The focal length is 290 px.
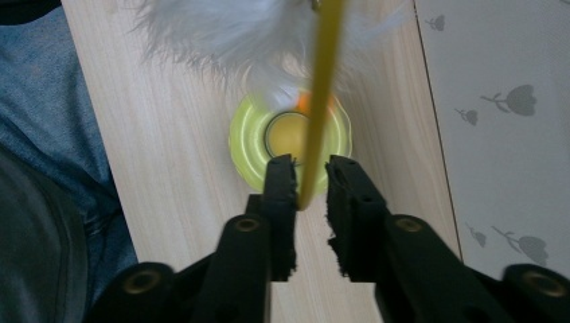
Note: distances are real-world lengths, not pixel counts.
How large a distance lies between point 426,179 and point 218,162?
18.5 centimetres

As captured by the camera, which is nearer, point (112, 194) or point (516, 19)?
point (516, 19)

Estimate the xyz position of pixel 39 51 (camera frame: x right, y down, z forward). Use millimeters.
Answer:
(-205, -92, 243)

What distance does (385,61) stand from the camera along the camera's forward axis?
25.5cm

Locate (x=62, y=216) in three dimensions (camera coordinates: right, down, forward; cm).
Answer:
(-18.3, 4.5, 23.9)

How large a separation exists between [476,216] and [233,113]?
21.2 cm

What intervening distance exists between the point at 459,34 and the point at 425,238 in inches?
7.80

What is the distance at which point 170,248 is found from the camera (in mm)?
249

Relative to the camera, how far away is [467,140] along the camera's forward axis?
22.1 centimetres

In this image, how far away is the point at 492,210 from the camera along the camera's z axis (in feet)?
0.692

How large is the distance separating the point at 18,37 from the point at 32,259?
7.18 inches

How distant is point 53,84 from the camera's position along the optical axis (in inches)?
9.52

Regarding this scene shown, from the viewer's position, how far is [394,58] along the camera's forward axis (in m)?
0.256

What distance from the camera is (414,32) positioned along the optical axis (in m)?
0.255

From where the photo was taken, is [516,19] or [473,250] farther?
[473,250]

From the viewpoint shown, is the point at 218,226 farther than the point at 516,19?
Yes

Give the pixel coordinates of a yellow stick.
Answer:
[321,101]

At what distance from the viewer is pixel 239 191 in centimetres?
25.1
